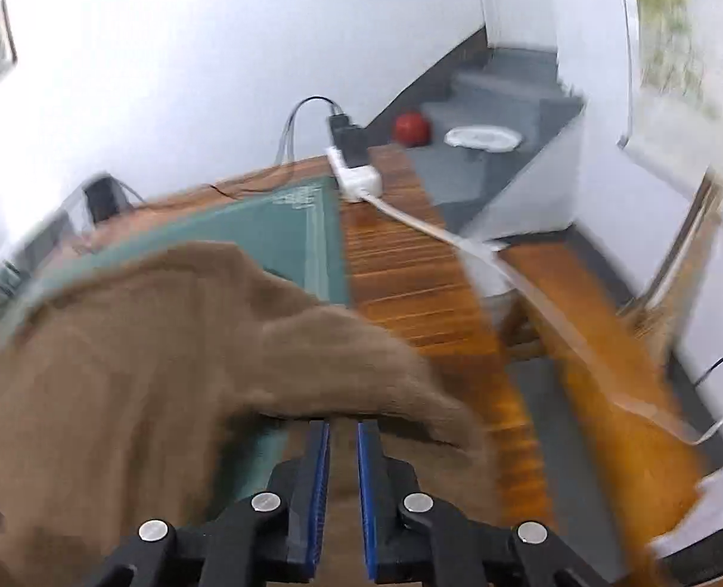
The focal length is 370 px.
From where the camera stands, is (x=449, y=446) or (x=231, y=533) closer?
(x=231, y=533)

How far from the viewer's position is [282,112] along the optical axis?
5.853 feet

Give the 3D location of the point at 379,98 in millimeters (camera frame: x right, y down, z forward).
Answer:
(107, -1064, 1796)

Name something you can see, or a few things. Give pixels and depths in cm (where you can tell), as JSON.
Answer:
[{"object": "mat", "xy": [267, 220], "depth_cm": 55.6}, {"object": "wooden bench", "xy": [611, 365]}]

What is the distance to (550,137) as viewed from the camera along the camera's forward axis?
116.3cm

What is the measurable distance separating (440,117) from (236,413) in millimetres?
1797

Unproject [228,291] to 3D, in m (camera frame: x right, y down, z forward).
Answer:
(-0.139, -0.004, 0.370)

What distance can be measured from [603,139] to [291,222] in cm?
114.3

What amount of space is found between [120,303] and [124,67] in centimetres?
196.3

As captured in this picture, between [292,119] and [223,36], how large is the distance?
63.0 cm

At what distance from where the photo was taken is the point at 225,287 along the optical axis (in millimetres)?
376

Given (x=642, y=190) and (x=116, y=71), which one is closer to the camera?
(x=642, y=190)

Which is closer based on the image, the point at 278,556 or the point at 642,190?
the point at 278,556

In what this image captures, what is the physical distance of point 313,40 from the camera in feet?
5.14

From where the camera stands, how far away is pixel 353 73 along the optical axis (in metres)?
1.70

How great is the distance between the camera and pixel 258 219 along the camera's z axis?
562mm

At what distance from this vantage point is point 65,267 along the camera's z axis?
2.140 ft

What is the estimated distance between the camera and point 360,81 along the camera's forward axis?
1.73 m
